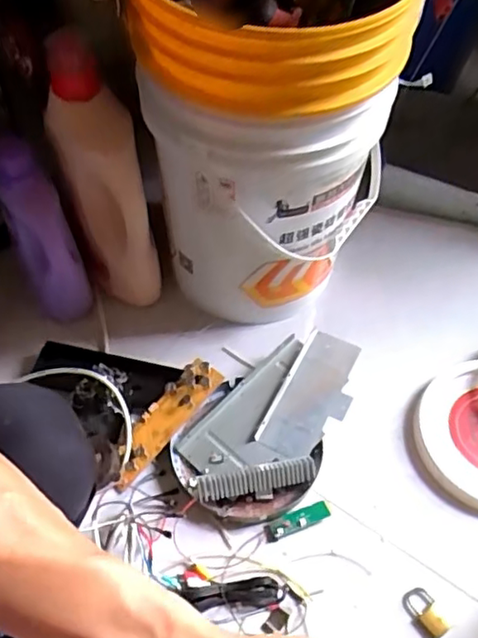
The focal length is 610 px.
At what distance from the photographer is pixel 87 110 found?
774 millimetres

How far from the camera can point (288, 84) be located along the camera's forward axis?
619mm

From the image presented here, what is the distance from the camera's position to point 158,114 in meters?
0.704

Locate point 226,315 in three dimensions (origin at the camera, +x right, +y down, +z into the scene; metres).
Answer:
(-0.021, -0.001, 0.955)

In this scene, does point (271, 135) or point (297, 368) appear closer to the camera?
point (271, 135)

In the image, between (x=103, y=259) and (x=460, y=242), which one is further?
(x=460, y=242)

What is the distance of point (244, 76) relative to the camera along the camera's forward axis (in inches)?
23.98

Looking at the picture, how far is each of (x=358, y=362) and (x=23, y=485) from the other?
0.620 metres

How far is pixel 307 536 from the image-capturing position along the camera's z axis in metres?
0.759

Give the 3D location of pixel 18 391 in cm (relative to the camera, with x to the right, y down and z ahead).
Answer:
(-14.4, 4.9, 39.4)

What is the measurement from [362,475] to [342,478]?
0.029 meters

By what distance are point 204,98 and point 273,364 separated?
1.247 ft

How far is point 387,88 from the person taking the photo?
70.0cm

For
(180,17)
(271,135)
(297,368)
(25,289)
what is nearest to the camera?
(180,17)

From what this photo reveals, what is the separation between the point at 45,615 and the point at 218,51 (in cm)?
49.7

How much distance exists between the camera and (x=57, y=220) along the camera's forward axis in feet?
2.892

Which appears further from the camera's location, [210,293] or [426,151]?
[426,151]

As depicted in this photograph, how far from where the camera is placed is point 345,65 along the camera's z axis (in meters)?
0.620

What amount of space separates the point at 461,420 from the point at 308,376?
0.222 meters

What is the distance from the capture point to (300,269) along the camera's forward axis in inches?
34.89

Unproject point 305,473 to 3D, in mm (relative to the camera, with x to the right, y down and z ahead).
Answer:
(87, 206, 793)

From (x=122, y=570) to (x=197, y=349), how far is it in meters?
0.641

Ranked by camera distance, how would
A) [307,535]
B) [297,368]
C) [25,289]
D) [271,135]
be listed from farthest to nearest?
[25,289], [297,368], [307,535], [271,135]
